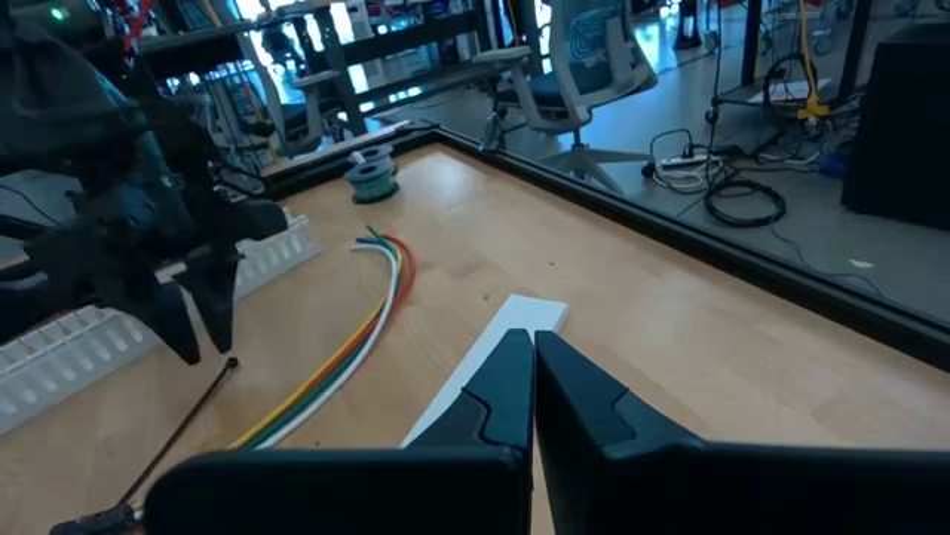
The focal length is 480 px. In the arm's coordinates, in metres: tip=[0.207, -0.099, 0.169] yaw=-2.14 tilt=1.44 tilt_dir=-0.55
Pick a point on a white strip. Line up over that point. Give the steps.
White strip: at (532, 314)
Going straight down, the gripper lands: below the image
Gap right in the image: about 0.004 m
Gap up in the image: about 0.229 m
Image right, in the arm's axes = (cos(yaw), sin(yaw)) = (cos(-2.14), sin(-2.14)) = (-0.539, -0.842)
Image up, in the arm's axes = (-sin(yaw), cos(yaw)) = (0.842, -0.539)
Move = gap right * image right + gap up * image up = 0.004 * (-0.539, -0.842) + 0.229 * (0.842, -0.539) = (0.191, -0.127) m
Target = tip + move = (0.207, -0.099) + (0.191, -0.127) = (0.398, -0.226) m
Length of the move = sqrt(0.191^2 + (-0.127)^2) = 0.229 m
Lined up already (within 0.02 m)? 0.229 >= 0.02, so no
